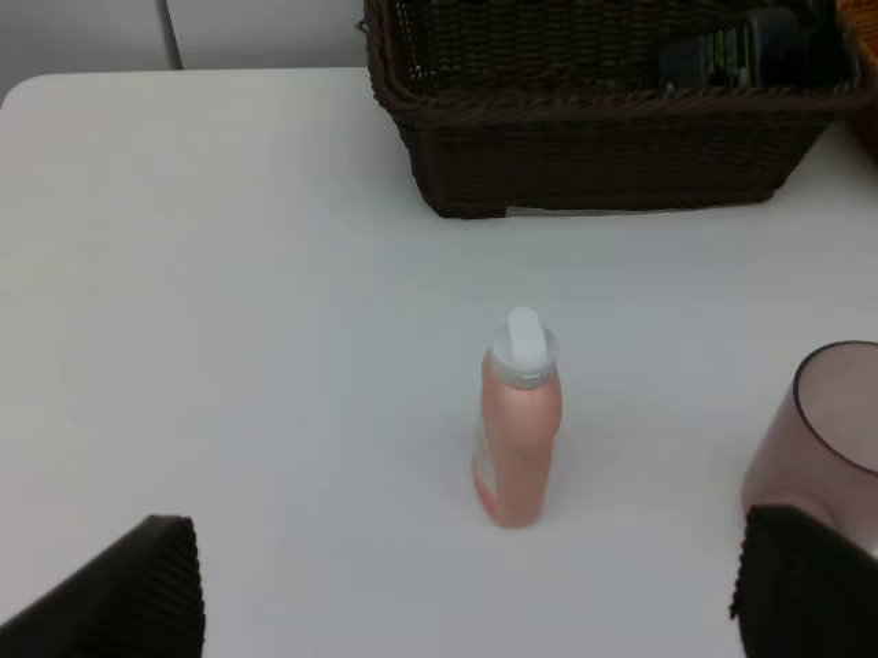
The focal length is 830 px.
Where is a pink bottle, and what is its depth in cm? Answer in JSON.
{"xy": [520, 439], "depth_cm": 34.4}
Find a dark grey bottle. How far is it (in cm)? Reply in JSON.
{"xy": [748, 47], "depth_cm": 49.0}
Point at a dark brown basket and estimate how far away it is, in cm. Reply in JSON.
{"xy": [604, 165], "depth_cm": 49.7}
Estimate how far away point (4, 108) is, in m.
0.59
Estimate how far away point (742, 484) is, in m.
0.42
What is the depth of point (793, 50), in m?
0.51
